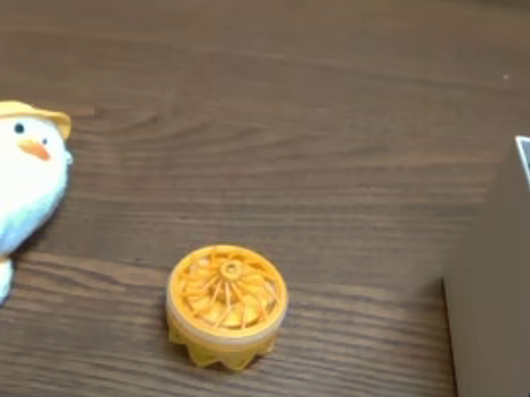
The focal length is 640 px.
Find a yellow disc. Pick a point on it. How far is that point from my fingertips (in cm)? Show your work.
Where the fingertips would meet: pixel (215, 375), depth ≈ 9.5 cm
Yellow disc: pixel (226, 285), depth ≈ 27.5 cm
Ahead = object depth − fingertip depth = 27.5 − 9.5 = 18.0 cm
Right of the fingertips ≈ 0.3 cm
Down from the fingertips ≈ 2.5 cm
Distance = √(ahead² + right² + down²) = √(18.0² + 0.3² + 2.5²) = 18.2 cm
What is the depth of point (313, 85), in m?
0.455
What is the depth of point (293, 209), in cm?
35.3
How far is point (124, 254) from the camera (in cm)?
31.3
